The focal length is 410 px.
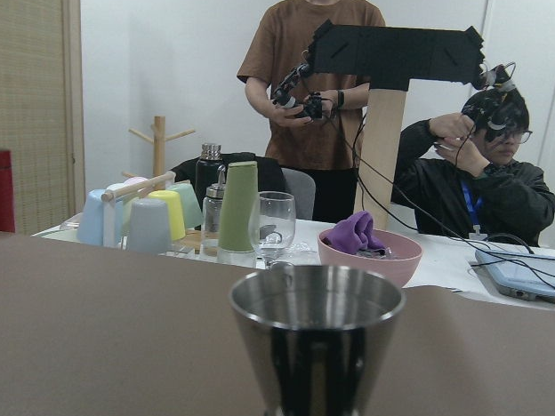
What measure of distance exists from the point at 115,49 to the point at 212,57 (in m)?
0.591

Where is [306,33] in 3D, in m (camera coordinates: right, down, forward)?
(0.105, -0.637, 1.511)

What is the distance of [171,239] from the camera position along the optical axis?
71.4 centimetres

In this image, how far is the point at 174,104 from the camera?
2.530 metres

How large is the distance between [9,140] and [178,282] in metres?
1.350

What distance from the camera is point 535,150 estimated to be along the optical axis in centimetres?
231.5

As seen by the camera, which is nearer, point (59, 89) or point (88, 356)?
point (88, 356)

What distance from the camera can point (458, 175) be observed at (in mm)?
1335

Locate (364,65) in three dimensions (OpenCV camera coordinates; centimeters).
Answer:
(22.4, -36.9, 107.2)

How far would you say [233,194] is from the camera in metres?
0.687

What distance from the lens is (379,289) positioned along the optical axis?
0.675 ft

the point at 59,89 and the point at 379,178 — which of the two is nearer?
the point at 379,178

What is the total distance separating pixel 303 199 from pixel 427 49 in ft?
1.927

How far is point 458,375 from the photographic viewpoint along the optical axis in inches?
14.92

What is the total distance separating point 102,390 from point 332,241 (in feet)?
1.679

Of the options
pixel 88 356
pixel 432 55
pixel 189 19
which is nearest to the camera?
pixel 88 356

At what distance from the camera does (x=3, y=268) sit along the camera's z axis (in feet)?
1.735

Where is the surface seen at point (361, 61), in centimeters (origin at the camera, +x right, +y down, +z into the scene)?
(21.7, -37.8, 107.1)

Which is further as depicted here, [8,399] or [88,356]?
[88,356]

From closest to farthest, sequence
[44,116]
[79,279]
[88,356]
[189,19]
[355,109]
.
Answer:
1. [88,356]
2. [79,279]
3. [355,109]
4. [44,116]
5. [189,19]

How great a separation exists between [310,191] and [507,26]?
1.660 meters

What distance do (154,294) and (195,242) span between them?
1.545 feet

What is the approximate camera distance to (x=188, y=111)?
253.3 centimetres
